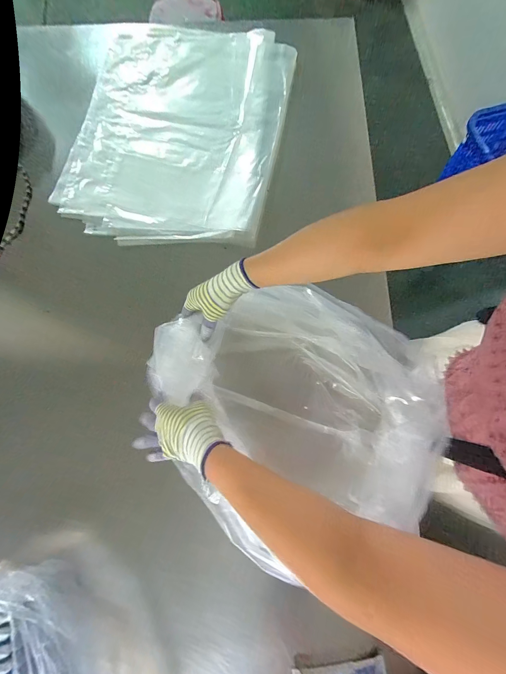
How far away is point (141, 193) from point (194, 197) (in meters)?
0.116

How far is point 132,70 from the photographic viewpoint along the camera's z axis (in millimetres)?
704

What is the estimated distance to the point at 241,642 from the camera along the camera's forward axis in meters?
0.468

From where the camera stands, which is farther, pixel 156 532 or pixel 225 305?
pixel 156 532

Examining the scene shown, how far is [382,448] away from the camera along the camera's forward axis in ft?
1.429

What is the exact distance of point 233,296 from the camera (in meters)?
0.444

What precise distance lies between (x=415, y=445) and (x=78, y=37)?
113.1 cm

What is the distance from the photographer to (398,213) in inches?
11.80

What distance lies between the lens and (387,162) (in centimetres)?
146.7

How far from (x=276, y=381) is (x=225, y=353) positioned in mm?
114

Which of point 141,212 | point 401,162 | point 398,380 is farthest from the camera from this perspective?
point 401,162

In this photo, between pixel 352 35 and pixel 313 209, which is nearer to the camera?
pixel 352 35

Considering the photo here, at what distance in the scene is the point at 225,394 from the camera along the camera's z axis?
551 mm

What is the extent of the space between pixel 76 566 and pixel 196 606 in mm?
215

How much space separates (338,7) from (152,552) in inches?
100.39

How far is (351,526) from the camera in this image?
0.833 ft

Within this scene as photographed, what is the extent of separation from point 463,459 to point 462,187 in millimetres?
358

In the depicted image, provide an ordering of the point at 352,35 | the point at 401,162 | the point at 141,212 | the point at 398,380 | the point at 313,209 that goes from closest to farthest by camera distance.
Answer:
the point at 398,380 → the point at 141,212 → the point at 352,35 → the point at 313,209 → the point at 401,162

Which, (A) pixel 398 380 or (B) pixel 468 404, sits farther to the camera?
(A) pixel 398 380

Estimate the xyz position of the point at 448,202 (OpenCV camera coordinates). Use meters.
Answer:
(0.177, -0.122, 0.264)

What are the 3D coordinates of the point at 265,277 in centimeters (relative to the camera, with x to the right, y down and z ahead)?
(1.8, -8.3, 40.8)

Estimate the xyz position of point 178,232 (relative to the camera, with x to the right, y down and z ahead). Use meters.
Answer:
(-0.160, -0.223, 0.623)

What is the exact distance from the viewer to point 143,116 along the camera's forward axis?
68.4 centimetres
